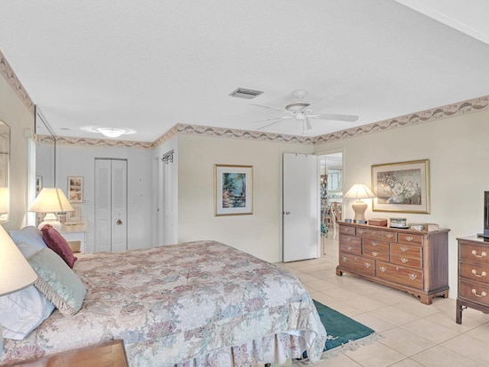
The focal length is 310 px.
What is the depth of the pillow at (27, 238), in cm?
216.2
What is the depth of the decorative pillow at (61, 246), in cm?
250.0
